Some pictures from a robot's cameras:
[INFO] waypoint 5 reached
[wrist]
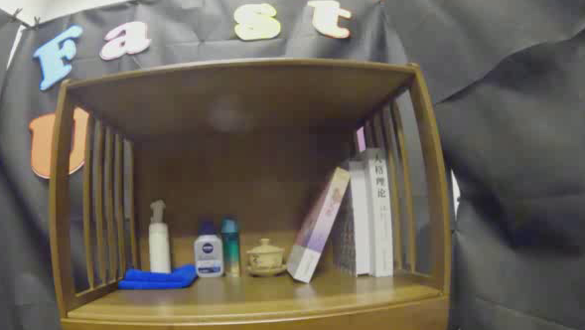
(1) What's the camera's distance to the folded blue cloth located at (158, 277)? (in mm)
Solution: 505
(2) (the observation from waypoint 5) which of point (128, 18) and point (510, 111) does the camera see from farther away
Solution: point (128, 18)
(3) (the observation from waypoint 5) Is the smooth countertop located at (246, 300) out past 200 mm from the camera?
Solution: yep
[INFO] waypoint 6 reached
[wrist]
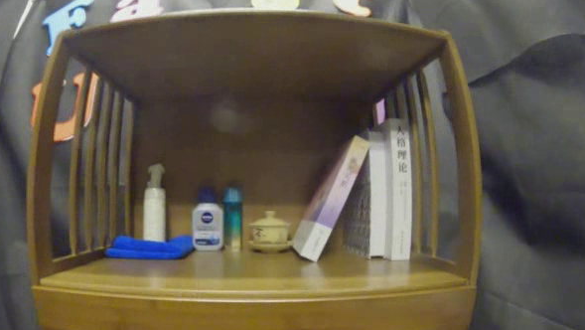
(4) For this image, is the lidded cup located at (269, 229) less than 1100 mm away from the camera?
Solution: yep
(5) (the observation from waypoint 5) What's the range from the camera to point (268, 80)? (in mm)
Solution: 493
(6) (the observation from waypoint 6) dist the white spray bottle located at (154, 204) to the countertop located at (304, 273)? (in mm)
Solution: 351
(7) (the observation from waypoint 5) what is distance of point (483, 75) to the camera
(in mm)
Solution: 864
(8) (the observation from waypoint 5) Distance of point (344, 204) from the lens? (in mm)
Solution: 634
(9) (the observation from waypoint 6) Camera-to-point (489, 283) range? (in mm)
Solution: 791
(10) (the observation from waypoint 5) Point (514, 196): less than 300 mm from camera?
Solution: nope
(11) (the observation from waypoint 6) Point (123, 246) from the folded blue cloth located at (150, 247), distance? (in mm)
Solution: 50
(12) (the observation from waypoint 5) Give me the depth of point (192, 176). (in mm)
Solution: 717
